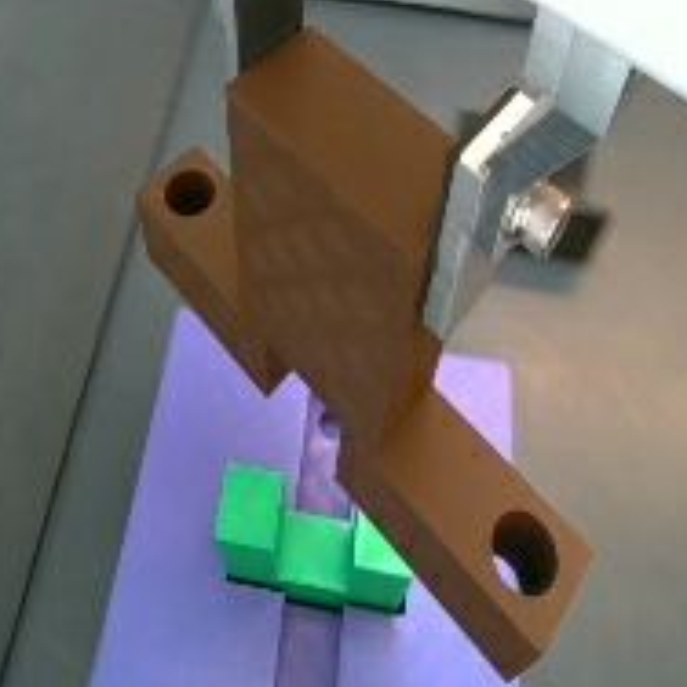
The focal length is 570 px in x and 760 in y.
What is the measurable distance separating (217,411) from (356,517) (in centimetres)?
11.6

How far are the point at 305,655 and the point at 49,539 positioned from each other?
0.189m

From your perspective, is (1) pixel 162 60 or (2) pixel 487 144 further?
(1) pixel 162 60

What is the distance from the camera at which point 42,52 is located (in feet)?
1.423

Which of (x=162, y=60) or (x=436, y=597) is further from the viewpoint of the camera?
(x=162, y=60)

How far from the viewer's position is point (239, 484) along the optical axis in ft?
0.973

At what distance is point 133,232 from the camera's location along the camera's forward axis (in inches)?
19.16

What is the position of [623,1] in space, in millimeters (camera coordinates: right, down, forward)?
(32, -30, 66)

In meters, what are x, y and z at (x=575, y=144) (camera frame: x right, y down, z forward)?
(0.041, -0.026, 0.101)

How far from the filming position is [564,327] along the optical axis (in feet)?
1.553

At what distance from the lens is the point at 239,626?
32.2 cm

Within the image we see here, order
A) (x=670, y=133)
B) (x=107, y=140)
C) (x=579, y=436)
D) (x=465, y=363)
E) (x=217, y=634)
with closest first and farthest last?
(x=217, y=634)
(x=465, y=363)
(x=579, y=436)
(x=107, y=140)
(x=670, y=133)

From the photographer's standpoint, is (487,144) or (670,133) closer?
(487,144)

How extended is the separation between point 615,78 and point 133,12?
1.737 ft

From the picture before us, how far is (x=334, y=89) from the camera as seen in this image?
0.491ft

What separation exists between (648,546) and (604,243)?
0.655ft

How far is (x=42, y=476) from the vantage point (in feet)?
1.263

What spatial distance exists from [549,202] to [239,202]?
0.301ft

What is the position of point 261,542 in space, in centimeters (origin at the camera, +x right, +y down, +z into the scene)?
(-4.1, 7.4, 28.6)

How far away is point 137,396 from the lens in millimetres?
428

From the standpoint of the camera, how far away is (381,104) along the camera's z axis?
148mm

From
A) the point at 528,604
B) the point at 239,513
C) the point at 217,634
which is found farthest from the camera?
the point at 217,634

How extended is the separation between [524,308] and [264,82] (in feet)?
1.223
